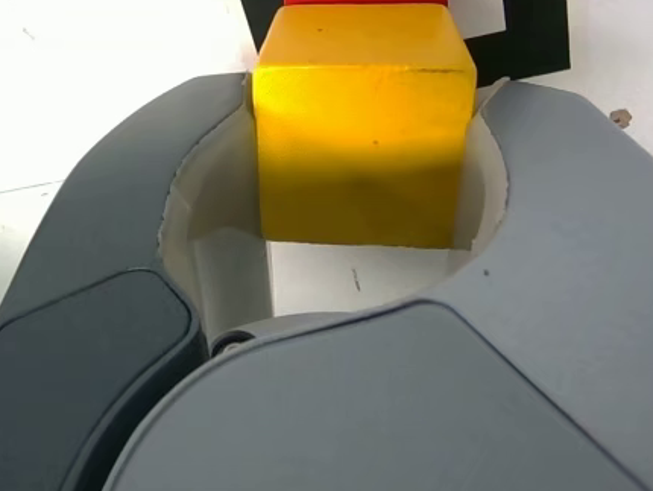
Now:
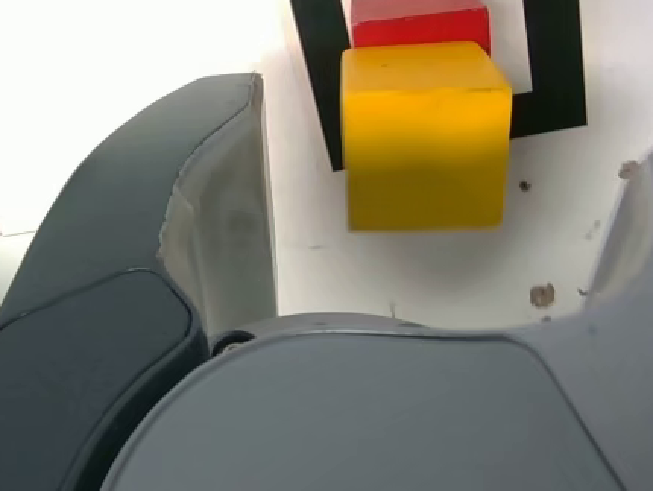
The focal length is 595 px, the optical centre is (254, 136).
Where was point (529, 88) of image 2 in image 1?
[501, 27]
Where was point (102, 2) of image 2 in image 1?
out of view
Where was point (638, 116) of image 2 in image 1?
[629, 57]
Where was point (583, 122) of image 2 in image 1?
[566, 64]
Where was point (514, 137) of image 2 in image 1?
[485, 84]
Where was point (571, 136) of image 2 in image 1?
[551, 80]
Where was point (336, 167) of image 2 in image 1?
hidden
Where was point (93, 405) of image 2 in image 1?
on the gripper
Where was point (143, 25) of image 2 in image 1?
out of view
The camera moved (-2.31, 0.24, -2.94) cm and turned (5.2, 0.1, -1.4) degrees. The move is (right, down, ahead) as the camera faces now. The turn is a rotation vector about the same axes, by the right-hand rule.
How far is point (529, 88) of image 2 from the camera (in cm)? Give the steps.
Match in image 1: (501, 27)
Lens distortion: small
With the camera's turn undone = (501, 27) rotated by (-5.2, -0.1, 1.4) degrees = (499, 88)
Disparity in x = 499 - 529 = -30 px
Pixels from centre = 499 - 254 = 245 px
Depth = (focal length * move right - pixels from centre * move ahead) / disparity = (595 * (-2.31) - 245 * (-2.94)) / (-30) = (-1374.45 - (-720.3)) / (-30) = -654.15 / (-30) = 21.8 cm
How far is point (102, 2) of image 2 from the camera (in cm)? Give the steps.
Match in image 1: out of view, so can't triangulate
Estimated depth: about 22.7 cm
